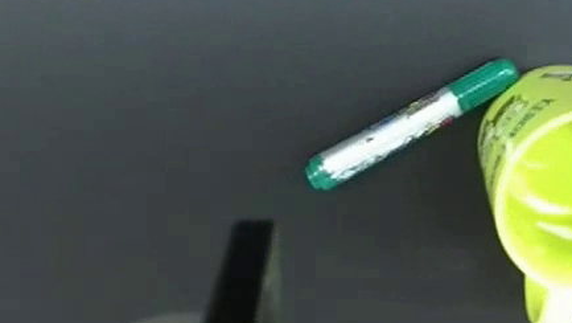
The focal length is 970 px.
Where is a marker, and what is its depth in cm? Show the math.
Pixel: (407, 125)
Endpoints: (308, 180), (515, 65)
Size in the image = √((515 - 308)² + (180 - 65)²) = 237 px
True size ≈ 12.0 cm
Depth = focal length · true size / size in the image = 970 · 12.0 / 237 = 49.1 cm
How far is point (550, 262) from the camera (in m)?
0.451
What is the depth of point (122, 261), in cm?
54.4
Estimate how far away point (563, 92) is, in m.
0.445
